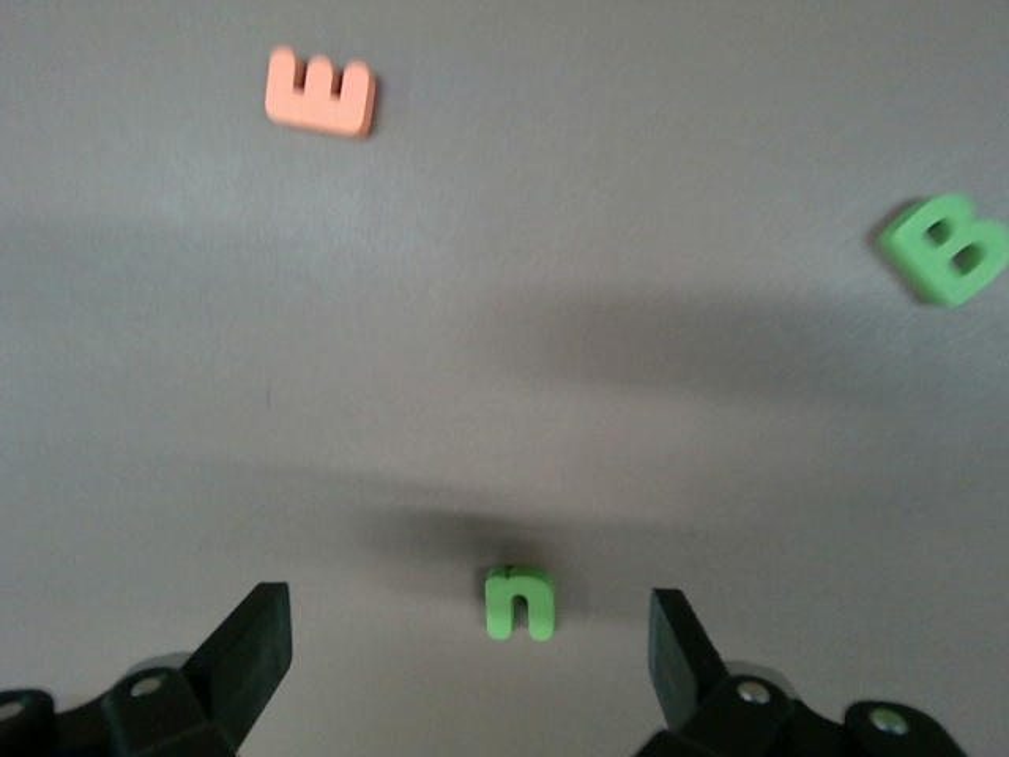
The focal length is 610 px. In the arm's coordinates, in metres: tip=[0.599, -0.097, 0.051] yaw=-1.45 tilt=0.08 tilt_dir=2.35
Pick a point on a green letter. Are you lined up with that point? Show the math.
Green letter: at (506, 584)
Spot straight below the gripper: (490, 537)
Error right in the image: about 0.006 m
Error up in the image: about -0.015 m
Image right, in the arm's axes = (cos(yaw), sin(yaw)) = (cos(-1.45), sin(-1.45)) = (0.121, -0.993)
Image up, in the arm's axes = (-sin(yaw), cos(yaw)) = (0.993, 0.121)
Move = error right * image right + error up * image up = 0.006 * (0.121, -0.993) + (-0.015) * (0.993, 0.121) = (-0.014, -0.008) m
Goal = tip + move = (0.599, -0.097) + (-0.014, -0.008) = (0.585, -0.105) m
Length of the move = sqrt((-0.014)^2 + (-0.008)^2) = 0.016 m
Lined up (within 0.02 m)? 0.016 < 0.02, so yes
